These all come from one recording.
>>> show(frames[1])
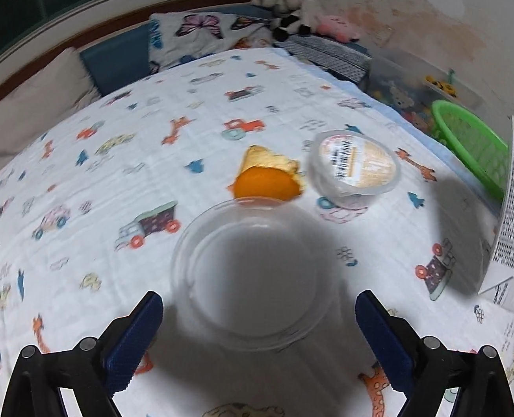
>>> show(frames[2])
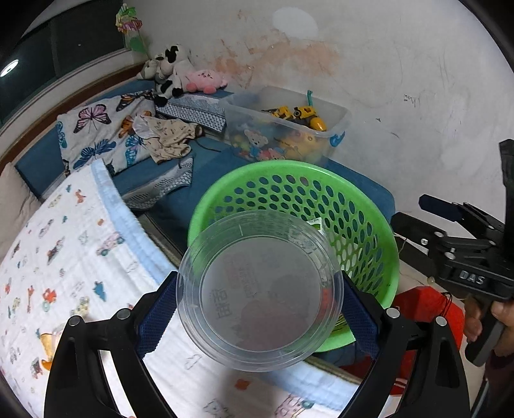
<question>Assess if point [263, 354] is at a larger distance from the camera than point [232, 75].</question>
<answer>no</answer>
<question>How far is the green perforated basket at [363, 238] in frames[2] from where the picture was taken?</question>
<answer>28.3 centimeters</answer>
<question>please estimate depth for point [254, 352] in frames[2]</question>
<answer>8.9 centimeters</answer>
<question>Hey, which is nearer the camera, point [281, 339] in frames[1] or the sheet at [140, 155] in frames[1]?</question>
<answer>point [281, 339] in frames[1]</answer>
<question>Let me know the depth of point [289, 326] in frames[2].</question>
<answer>9.3 centimeters</answer>
